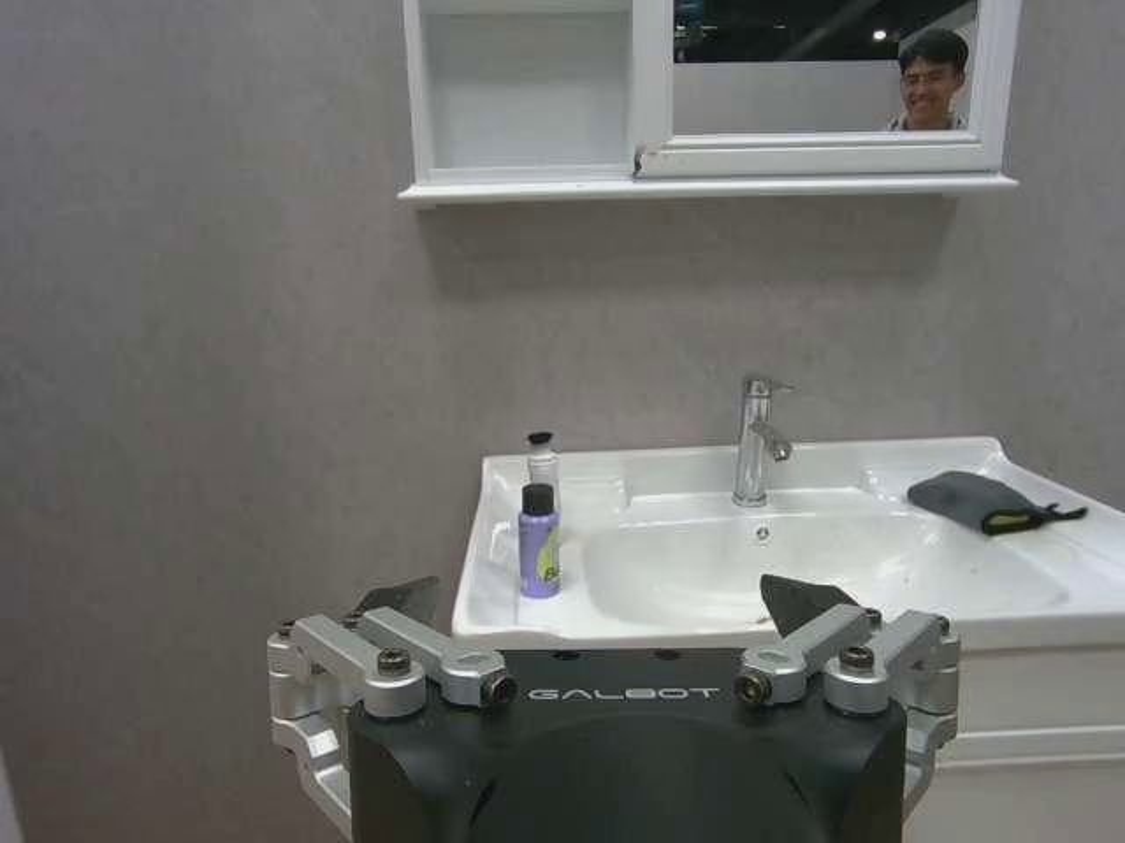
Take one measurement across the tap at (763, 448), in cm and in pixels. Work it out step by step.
True size: about 18.9 cm
Opposite edges: (760, 504), (769, 379)
Apparent size = sqrt((769 - 760)^2 + (504 - 379)^2) = 125 px
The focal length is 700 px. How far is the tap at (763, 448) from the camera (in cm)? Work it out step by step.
Distance from the camera = focal length * true size / apparent size = 700 * 18.9 / 125 = 105.8 cm
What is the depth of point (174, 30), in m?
0.907
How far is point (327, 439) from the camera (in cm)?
105.1
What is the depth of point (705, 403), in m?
1.070
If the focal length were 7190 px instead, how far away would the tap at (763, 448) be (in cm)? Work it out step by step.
Distance from the camera = focal length * true size / apparent size = 7190 * 18.9 / 125 = 1087.1 cm
